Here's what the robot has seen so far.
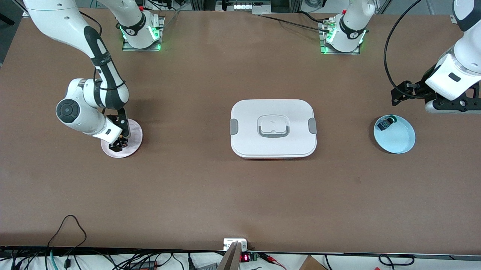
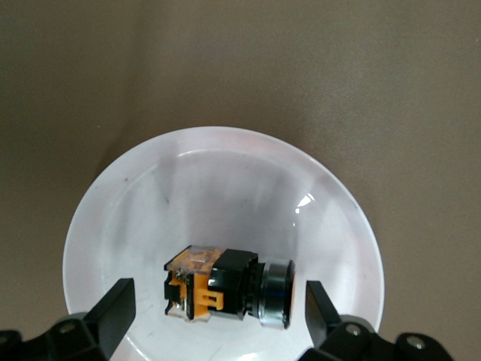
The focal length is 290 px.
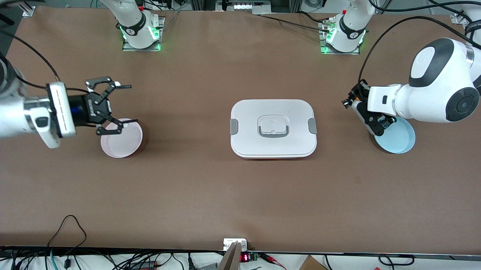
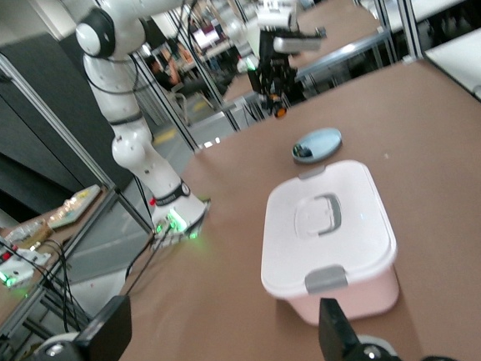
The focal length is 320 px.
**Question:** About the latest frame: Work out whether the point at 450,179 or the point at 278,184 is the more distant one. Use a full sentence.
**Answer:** Of the pair the point at 450,179 and the point at 278,184, the one farther out is the point at 278,184.

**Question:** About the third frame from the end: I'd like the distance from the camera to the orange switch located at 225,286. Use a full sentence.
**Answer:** Relative to the camera, the orange switch located at 225,286 sits at a depth of 5.7 inches.

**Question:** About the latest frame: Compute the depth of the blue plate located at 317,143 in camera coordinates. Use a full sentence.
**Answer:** Seen from the camera, the blue plate located at 317,143 lies at a depth of 45.9 inches.

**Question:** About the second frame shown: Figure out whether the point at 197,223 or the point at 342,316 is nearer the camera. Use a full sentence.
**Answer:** From the camera's viewpoint, the closer of the point at 342,316 and the point at 197,223 is the point at 342,316.

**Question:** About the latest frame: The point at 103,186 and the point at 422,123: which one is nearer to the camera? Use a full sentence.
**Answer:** In the depth comparison of the point at 103,186 and the point at 422,123, the closer one is the point at 422,123.

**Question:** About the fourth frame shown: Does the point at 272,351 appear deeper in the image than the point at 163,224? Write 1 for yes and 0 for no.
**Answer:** 0

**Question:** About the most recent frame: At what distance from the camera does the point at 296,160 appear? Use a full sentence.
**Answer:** The point at 296,160 lies at roughly 45.8 inches from the camera.

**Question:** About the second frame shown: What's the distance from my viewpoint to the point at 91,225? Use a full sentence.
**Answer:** The estimated depth of the point at 91,225 from the camera is 6.9 inches.

